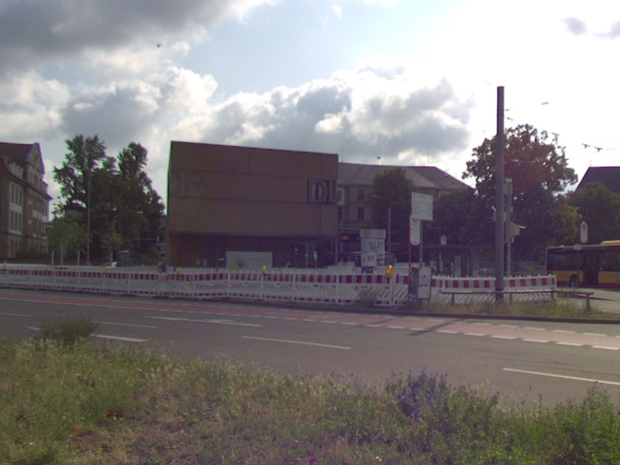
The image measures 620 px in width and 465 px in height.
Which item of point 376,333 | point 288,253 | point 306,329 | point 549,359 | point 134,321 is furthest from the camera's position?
point 288,253

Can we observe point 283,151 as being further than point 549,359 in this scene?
Yes

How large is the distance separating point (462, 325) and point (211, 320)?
6687mm

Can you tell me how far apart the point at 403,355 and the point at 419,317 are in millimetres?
6643

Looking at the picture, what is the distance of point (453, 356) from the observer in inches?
396

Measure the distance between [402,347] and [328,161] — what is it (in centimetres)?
2522

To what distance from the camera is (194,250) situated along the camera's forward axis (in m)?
37.3

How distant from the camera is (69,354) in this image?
9051 mm

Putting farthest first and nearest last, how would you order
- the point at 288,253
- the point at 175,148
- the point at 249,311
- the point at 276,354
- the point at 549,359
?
the point at 288,253, the point at 175,148, the point at 249,311, the point at 276,354, the point at 549,359

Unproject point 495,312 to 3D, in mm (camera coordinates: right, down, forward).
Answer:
(5317, 2223, 17173)

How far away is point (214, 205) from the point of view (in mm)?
34013

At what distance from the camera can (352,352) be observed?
35.0 feet

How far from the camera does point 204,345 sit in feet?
39.2

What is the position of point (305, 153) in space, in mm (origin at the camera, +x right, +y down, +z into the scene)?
(-178, -4280, 35240)

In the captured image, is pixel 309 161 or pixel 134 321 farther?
pixel 309 161

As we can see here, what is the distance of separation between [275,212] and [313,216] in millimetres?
2156

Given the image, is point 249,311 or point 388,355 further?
point 249,311

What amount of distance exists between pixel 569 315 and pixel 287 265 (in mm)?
24750

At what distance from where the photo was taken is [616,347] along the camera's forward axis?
10785 mm

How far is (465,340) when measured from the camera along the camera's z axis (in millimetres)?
11893

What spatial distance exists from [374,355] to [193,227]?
2467cm

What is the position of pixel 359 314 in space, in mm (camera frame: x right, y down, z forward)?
(1478, 2327, 18154)

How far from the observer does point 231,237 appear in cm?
3508
